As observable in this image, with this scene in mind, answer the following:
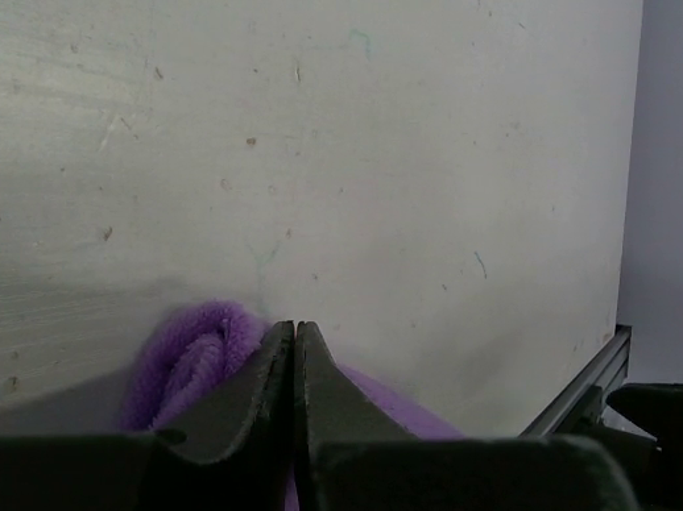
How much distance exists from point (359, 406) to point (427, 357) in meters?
0.165

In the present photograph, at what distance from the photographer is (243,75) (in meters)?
0.141

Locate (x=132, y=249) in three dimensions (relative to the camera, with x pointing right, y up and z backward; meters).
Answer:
(-0.049, 0.001, -0.119)

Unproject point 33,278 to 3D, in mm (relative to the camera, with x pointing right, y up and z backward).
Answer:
(-63, -5, -102)

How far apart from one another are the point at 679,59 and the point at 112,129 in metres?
0.726

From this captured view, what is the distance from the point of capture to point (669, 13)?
0.630m

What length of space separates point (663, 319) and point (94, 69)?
75.1 cm

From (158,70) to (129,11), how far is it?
0.046ft

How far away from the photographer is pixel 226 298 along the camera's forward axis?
0.144m

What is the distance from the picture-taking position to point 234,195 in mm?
142

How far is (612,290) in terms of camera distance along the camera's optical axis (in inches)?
23.86

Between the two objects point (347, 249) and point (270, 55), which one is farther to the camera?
point (347, 249)

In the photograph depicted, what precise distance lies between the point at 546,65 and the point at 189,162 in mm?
295

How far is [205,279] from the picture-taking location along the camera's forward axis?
13.7 centimetres

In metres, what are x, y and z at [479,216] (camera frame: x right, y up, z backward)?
(0.074, 0.021, -0.279)

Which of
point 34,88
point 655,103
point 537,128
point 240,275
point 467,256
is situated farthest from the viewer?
point 655,103

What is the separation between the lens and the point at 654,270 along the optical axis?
0.675 m

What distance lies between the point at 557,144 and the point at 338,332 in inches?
10.71

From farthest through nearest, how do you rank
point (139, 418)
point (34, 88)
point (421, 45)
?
point (421, 45) → point (139, 418) → point (34, 88)

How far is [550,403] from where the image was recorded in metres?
0.433

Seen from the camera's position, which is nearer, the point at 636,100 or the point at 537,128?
the point at 537,128

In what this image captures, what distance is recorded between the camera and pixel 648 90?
2.138 feet

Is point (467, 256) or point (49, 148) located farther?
point (467, 256)
